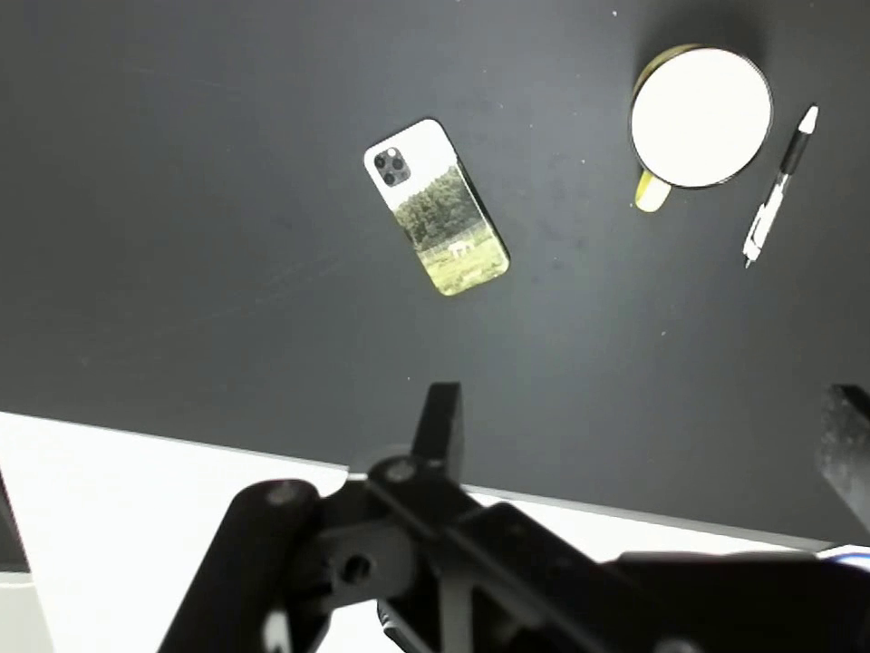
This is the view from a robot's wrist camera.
If a robot misplaced the phone onto the cup's location, which direction in the image fixes it, left or right?
Answer: Left.
Splitting the picture with one vertical line so the phone and the cup land on different sides, which side gets the cup: right or left?
Answer: Right.
